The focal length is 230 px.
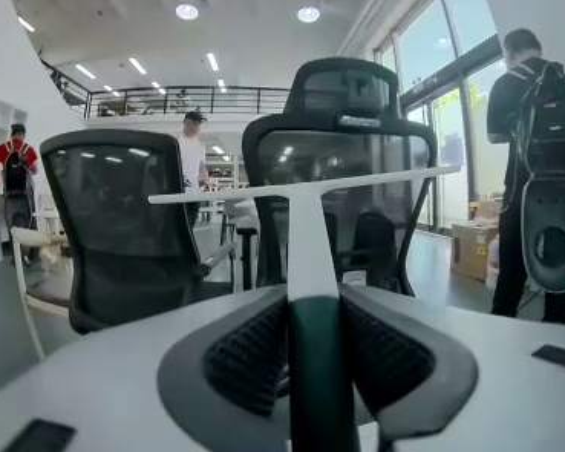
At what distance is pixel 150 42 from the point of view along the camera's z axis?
15.572 feet

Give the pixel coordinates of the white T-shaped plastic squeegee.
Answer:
[308,230]

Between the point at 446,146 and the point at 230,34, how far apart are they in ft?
19.606

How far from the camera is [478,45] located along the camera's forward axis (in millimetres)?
1764

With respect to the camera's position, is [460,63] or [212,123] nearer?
[460,63]

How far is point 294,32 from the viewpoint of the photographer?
15.843 ft

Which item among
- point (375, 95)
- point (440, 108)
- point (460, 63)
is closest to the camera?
point (375, 95)

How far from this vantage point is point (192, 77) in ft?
18.464

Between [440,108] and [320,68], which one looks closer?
[320,68]

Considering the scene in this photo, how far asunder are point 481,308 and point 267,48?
680.6cm

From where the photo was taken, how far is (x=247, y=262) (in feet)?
2.825

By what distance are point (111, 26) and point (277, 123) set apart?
799.1 centimetres

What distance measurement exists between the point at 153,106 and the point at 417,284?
274.56 inches

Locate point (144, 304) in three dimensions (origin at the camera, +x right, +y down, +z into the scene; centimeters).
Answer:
(-39.8, 23.9, 63.9)

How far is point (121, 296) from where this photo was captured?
0.645 metres

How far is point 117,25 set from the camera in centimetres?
421.1

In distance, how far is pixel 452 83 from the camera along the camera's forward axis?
2440 millimetres

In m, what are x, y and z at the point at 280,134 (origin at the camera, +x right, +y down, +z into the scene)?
(-0.006, -0.205, 0.490)
